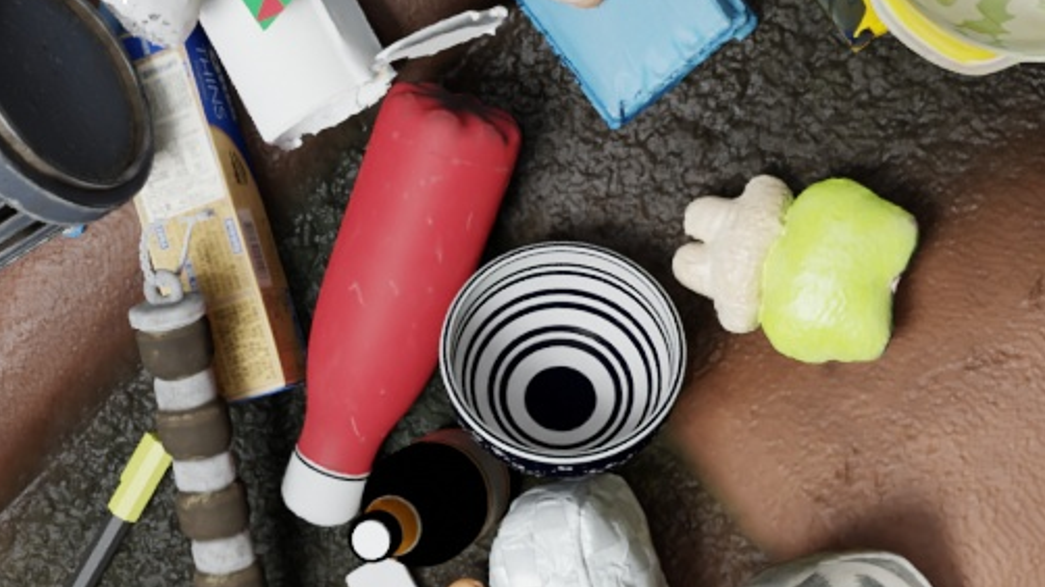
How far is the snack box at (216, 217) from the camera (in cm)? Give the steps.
Edge pixels: (143, 40), (248, 400)
Real span across the line of sight: about 20.1 cm
Apparent span = sqrt((248 - 143)^2 + (400 - 40)^2) = 375 px
Focal length: about 1910 px
Distance from the camera = focal length * real span / apparent span = 1910 * 20.1 / 375 = 102.4 cm
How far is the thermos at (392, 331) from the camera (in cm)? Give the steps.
Edge pixels: (459, 94), (314, 526)
Real span across the line of sight: about 23.6 cm
Apparent span = sqrt((459 - 314)^2 + (526 - 94)^2) = 456 px
Distance from the camera = focal length * real span / apparent span = 1910 * 23.6 / 456 = 98.9 cm
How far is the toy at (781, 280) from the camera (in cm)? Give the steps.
Edge pixels: (672, 258), (911, 258)
Real span across the line of sight: about 11.8 cm
Apparent span = 911 - 672 = 239 px
Distance from the camera = focal length * real span / apparent span = 1910 * 11.8 / 239 = 94.3 cm
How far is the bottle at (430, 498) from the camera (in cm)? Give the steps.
Edge pixels: (362, 497), (511, 497)
Real span across the line of sight: about 7.3 cm
Apparent span = 511 - 362 = 149 px
Distance from the camera = focal length * real span / apparent span = 1910 * 7.3 / 149 = 93.6 cm
